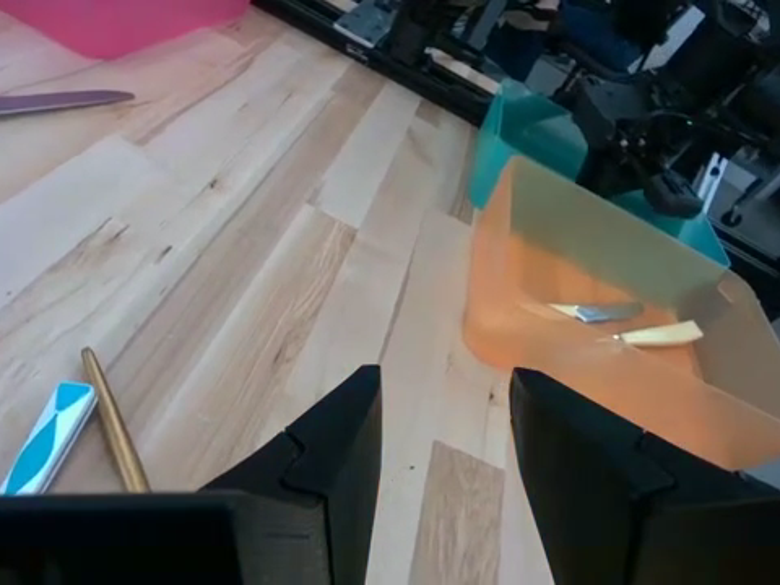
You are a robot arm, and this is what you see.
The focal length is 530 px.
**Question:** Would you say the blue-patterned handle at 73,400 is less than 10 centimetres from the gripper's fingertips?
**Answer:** No.

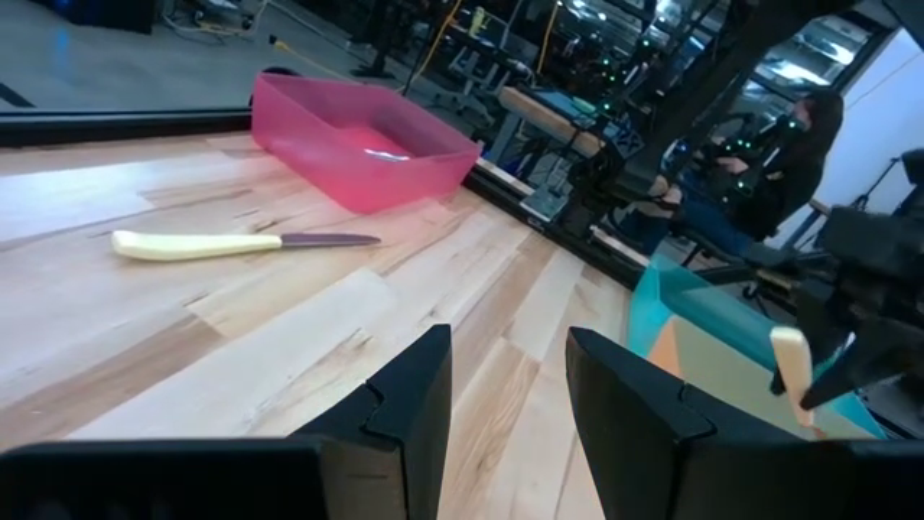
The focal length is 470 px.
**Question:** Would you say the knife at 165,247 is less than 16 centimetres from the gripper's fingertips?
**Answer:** No.

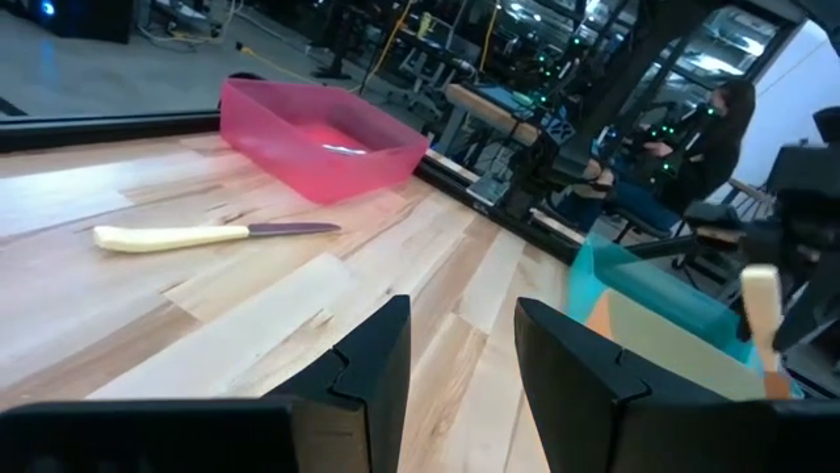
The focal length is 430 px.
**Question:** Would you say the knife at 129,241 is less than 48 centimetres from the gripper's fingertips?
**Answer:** Yes.

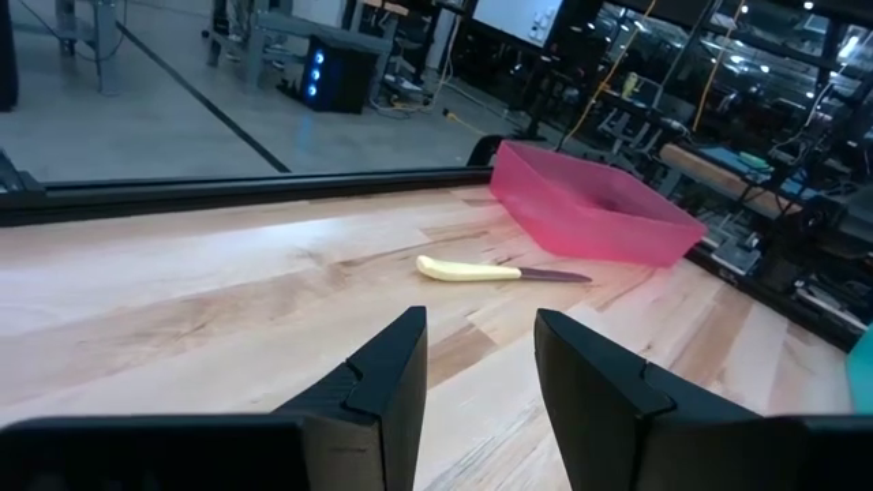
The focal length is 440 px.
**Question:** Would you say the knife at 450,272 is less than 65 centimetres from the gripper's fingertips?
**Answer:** Yes.

